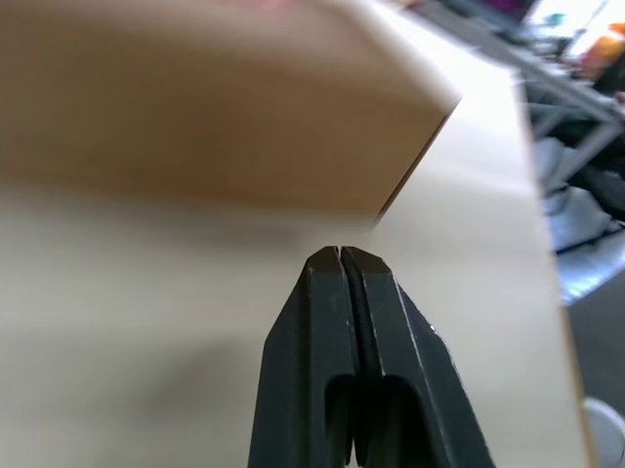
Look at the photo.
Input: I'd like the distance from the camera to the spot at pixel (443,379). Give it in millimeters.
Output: Depth: 59 mm.
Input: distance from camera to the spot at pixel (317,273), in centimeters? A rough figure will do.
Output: About 8 cm from the camera.
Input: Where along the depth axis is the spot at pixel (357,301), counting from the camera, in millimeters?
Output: The spot at pixel (357,301) sits about 69 mm away.
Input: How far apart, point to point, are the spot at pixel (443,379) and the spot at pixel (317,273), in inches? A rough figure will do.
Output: The distance is about 1 in.
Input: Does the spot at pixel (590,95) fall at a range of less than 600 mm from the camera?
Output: no
